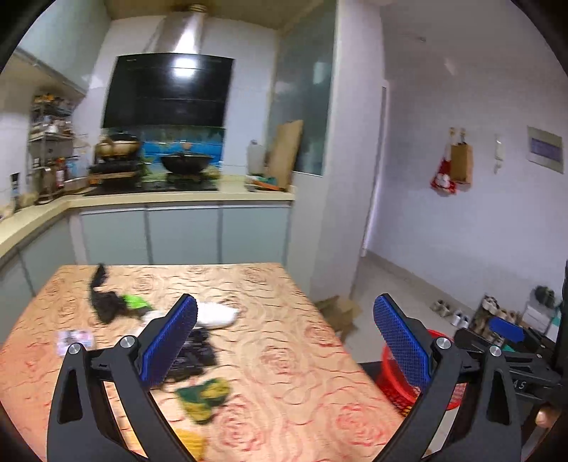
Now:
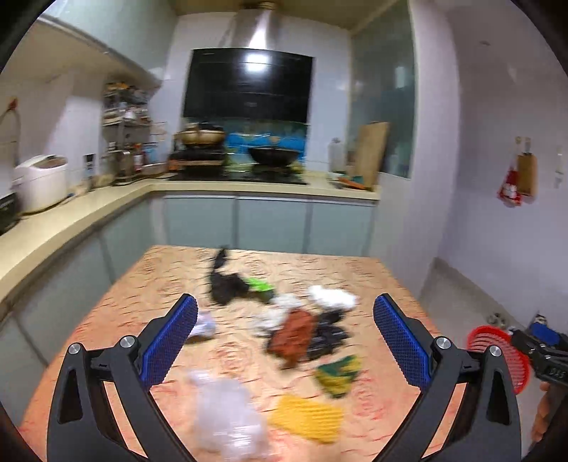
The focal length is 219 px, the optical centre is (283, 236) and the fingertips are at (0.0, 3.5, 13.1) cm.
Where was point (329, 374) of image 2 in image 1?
[186, 399]
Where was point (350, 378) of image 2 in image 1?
[206, 405]
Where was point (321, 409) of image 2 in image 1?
[186, 435]
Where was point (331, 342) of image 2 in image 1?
[195, 363]
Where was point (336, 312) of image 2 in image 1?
[199, 330]
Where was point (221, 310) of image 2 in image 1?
[104, 328]
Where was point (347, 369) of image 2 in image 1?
[206, 395]
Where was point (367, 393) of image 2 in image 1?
[238, 420]
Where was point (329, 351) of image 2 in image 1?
[196, 372]
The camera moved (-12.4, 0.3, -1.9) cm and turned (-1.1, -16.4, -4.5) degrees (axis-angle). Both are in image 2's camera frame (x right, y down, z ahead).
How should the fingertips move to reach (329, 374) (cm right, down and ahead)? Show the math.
Same point in image 1: (186, 399)
Lens distortion: too large to triangulate
Depth by eye ≈ 22.5 cm
Right of the camera ≈ 5.7 cm
Down from the camera ≈ 16.8 cm
From the fingertips = (right, down, depth) - fingertips = (5.7, 16.8, 22.5) - (0.0, 3.5, 13.1) = (5.7, 13.3, 9.4) cm
Between the fingers? no
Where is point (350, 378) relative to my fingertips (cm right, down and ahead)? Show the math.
Same point in image 1: (206, 405)
Lens distortion: too large to triangulate
Depth by eye ≈ 22.6 cm
Right of the camera ≈ 8.5 cm
Down from the camera ≈ 18.0 cm
From the fingertips = (right, down, depth) - fingertips = (8.5, 18.0, 22.6) - (0.0, 3.5, 13.1) = (8.5, 14.5, 9.5) cm
Between the fingers? no
